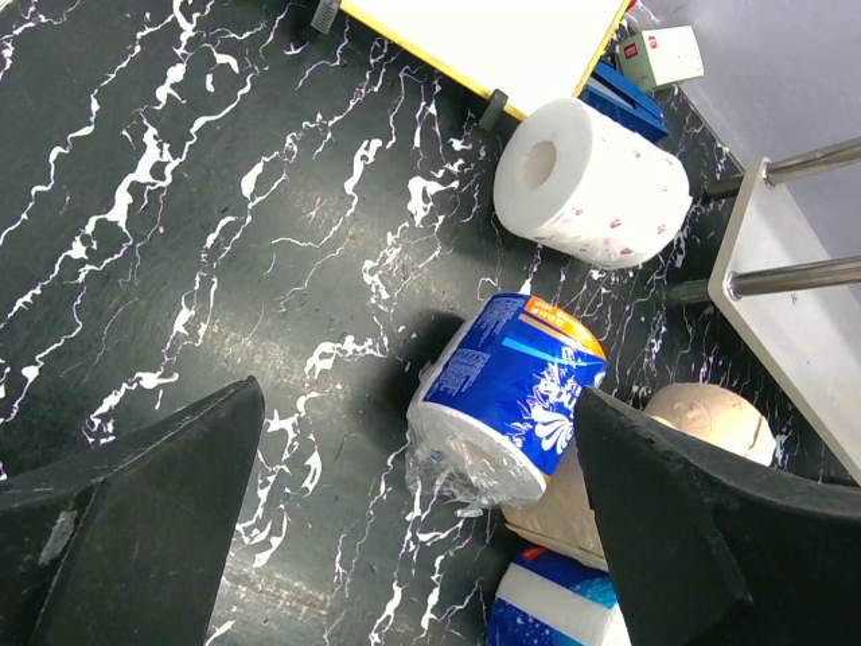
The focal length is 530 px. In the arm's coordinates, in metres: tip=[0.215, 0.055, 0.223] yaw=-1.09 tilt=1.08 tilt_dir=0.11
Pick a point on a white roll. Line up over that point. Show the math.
White roll: at (587, 189)
Going straight down, the gripper lands at: (227, 384)
Gap right in the image: about 0.214 m
Gap up in the image: about 0.136 m
Image right, in the arm's axes = (cos(yaw), sin(yaw)) = (cos(-1.09), sin(-1.09)) = (0.462, -0.887)
Image up, in the arm's axes = (-sin(yaw), cos(yaw)) = (0.887, 0.462)
Move = gap right * image right + gap up * image up = 0.214 * (0.462, -0.887) + 0.136 * (0.887, 0.462) = (0.220, -0.127) m
Goal = tip + move = (0.215, 0.055) + (0.220, -0.127) = (0.435, -0.072) m
Length of the move = sqrt(0.220^2 + (-0.127)^2) = 0.254 m
Lined up to begin with (within 0.02 m)? 0.254 >= 0.02, so no
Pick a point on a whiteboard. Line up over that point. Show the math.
Whiteboard: at (533, 50)
Going straight down, the gripper lands at: (227, 384)
Gap right in the image: about 0.208 m
Gap up in the image: about 0.261 m
Image right, in the arm's axes = (cos(yaw), sin(yaw)) = (cos(-1.09), sin(-1.09)) = (0.462, -0.887)
Image up, in the arm's axes = (-sin(yaw), cos(yaw)) = (0.887, 0.462)
Move = gap right * image right + gap up * image up = 0.208 * (0.462, -0.887) + 0.261 * (0.887, 0.462) = (0.328, -0.064) m
Goal = tip + move = (0.215, 0.055) + (0.328, -0.064) = (0.543, -0.009) m
Length of the move = sqrt(0.328^2 + (-0.064)^2) = 0.334 m
Lined up to begin with (within 0.02 m)? 0.334 >= 0.02, so no
